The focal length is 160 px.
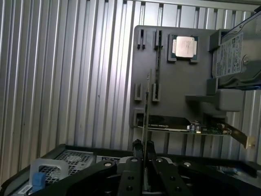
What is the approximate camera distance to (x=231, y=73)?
261 millimetres

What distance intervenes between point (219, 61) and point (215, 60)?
0.058ft

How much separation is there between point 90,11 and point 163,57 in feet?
0.612

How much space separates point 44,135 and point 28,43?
8.02 inches

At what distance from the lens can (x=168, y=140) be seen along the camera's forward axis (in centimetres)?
35.2

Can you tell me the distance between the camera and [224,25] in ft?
1.130

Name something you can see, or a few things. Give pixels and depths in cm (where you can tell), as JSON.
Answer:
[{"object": "card", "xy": [171, 124], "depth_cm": 27.1}, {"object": "tray", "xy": [179, 81], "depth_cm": 33.6}, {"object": "drive", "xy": [234, 57], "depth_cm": 25.5}, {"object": "processor", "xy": [183, 45], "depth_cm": 32.1}, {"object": "ram", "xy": [147, 106]}]

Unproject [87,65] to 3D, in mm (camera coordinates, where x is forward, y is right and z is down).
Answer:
(346, -91, -74)

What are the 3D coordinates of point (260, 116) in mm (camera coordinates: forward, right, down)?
(349, 288, 36)

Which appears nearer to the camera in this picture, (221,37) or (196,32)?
(221,37)

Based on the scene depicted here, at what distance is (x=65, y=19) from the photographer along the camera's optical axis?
13.60 inches

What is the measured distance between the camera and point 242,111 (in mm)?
349

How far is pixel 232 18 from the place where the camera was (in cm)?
34.6

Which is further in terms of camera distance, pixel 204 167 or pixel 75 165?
pixel 75 165

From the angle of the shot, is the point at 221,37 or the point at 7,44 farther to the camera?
the point at 7,44

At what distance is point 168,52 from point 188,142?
0.199 metres

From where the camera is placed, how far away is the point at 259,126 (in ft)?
1.146

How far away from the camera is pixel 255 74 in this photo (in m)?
0.211
